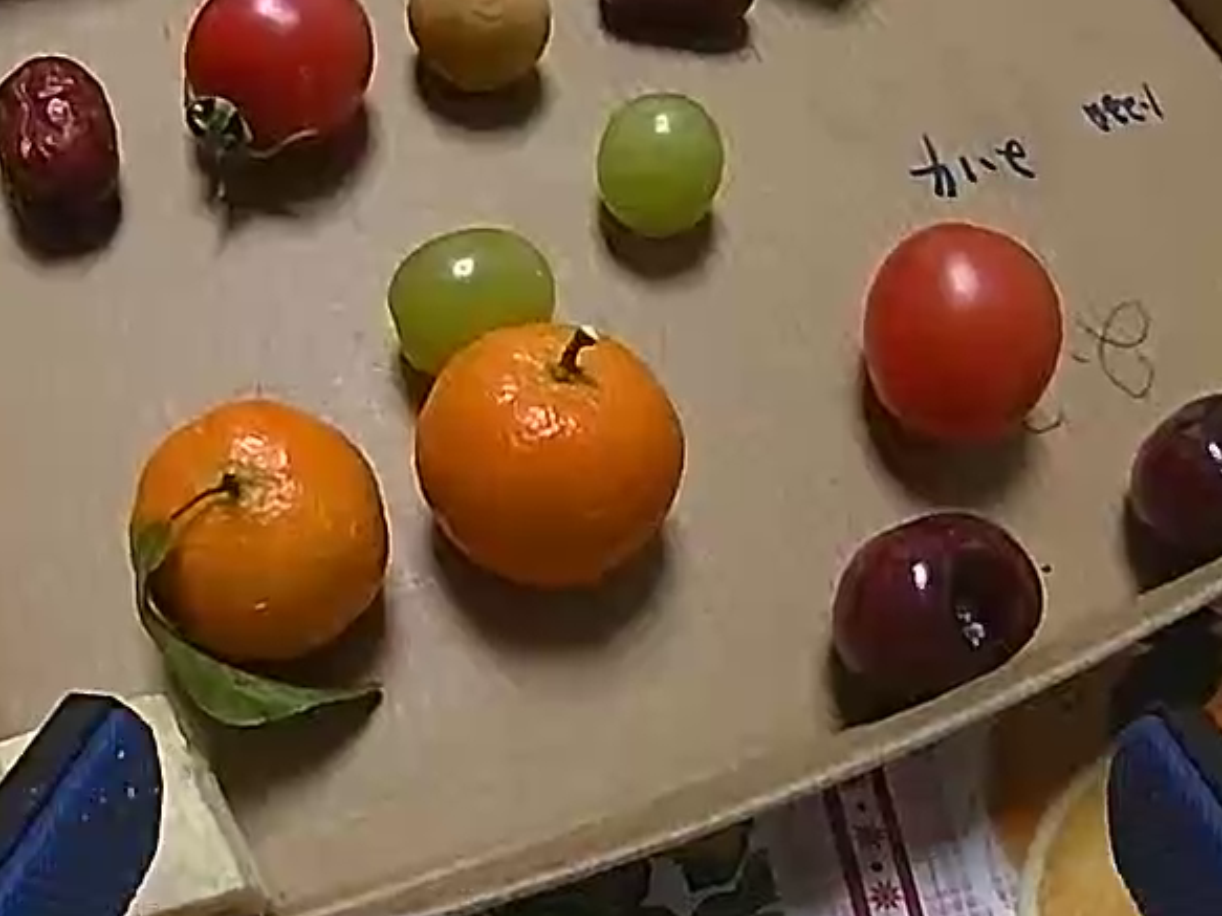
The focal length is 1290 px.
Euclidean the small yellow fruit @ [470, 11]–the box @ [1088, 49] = 143 millimetres
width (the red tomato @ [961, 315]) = 31 millimetres
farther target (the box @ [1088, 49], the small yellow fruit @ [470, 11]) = The box
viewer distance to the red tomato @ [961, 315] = 191 millimetres
